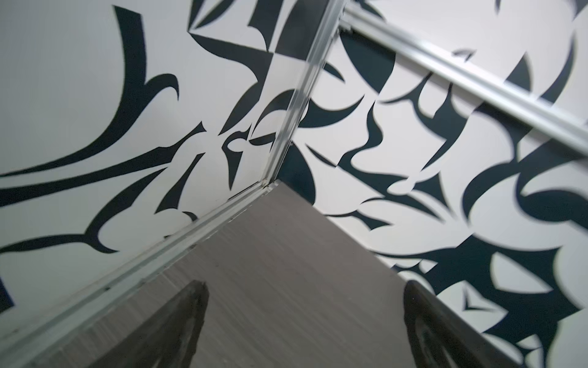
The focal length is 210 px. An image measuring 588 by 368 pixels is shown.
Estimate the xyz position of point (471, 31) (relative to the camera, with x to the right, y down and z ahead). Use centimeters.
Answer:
(29.9, -23.8, 36.1)

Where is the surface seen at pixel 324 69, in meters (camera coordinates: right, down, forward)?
(0.054, -0.237, 0.489)

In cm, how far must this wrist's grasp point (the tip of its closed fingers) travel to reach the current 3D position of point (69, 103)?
23.6

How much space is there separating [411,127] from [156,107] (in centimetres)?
45.8

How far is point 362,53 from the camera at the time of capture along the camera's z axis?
1.462 feet

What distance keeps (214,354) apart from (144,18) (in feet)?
1.148

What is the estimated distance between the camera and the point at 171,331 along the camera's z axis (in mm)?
77

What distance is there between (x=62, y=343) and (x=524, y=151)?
2.357 feet

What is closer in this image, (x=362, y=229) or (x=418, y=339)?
(x=418, y=339)

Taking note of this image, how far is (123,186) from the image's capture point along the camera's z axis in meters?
0.258

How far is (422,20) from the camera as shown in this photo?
1.265 feet

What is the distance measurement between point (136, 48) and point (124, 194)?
17.0cm

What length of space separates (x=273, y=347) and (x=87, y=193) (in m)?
0.292

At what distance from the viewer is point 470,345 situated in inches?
2.20

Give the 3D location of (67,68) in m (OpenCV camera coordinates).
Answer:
(-0.183, -0.078, 0.160)

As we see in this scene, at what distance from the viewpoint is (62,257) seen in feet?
0.790

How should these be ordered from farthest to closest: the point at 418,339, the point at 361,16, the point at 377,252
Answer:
the point at 377,252
the point at 361,16
the point at 418,339

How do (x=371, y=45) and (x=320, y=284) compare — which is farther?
(x=371, y=45)

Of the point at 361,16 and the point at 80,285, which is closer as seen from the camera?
the point at 80,285

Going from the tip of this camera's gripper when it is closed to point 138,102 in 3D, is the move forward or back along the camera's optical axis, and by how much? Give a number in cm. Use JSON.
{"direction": "forward", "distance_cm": 12.4}

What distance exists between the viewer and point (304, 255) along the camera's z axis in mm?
436

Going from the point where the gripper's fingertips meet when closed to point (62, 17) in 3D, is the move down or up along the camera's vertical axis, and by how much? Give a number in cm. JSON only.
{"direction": "up", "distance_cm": 15.5}

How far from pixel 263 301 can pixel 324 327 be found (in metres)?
0.110

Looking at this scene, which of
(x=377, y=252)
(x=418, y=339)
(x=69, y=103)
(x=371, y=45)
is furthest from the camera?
(x=377, y=252)

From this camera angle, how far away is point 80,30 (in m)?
0.155

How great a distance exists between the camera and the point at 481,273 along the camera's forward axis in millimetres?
471

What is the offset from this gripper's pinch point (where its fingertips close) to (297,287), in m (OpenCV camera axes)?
(-0.007, 0.139, 0.279)
